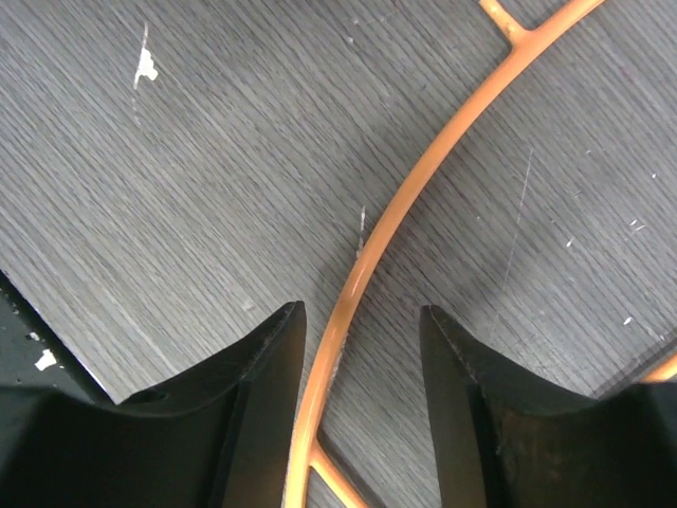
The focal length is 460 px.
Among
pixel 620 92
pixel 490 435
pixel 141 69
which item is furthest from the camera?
pixel 141 69

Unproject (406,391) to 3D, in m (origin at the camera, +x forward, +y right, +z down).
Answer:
(0.168, 0.026, 0.051)

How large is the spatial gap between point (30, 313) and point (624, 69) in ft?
0.79

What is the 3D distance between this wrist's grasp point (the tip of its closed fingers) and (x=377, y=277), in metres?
0.02

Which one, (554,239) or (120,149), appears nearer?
(554,239)

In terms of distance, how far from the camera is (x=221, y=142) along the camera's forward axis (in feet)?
0.56

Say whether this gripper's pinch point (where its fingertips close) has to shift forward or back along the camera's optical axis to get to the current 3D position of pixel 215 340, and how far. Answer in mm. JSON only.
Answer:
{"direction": "forward", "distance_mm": 29}

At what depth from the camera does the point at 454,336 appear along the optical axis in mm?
109

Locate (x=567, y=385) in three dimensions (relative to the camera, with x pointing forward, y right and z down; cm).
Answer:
(15.9, 8.3, 4.8)

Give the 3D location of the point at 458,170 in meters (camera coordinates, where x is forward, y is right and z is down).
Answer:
(0.159, 0.043, -0.029)

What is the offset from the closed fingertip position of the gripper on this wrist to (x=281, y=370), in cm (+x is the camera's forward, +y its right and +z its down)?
(-3.7, -2.1, 0.9)

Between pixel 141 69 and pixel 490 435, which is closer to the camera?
pixel 490 435

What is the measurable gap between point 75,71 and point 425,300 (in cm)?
15.6

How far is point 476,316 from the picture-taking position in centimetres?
16.2

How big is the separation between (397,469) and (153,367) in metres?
0.10

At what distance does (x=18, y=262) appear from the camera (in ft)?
0.62

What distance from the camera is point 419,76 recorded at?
0.521ft

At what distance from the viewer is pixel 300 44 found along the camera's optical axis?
0.540ft

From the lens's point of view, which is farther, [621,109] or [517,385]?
[621,109]

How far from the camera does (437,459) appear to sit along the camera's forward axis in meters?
0.12

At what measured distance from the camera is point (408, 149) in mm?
161

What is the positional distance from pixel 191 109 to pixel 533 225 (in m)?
0.13

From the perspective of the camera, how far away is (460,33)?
155mm

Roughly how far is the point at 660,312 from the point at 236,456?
0.495 ft

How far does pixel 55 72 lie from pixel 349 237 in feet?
0.42

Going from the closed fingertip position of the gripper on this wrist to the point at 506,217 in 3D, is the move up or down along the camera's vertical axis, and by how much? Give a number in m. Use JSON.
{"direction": "up", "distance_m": 0.033}

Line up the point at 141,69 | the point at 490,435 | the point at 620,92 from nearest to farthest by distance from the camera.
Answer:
1. the point at 490,435
2. the point at 620,92
3. the point at 141,69
